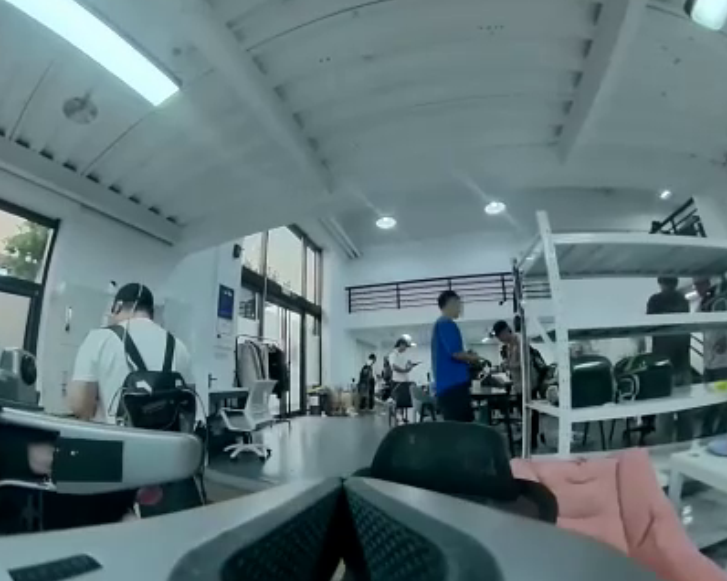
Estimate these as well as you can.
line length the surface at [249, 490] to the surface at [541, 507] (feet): 7.2
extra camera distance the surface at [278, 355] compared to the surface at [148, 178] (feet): 6.3
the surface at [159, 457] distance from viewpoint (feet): 0.3
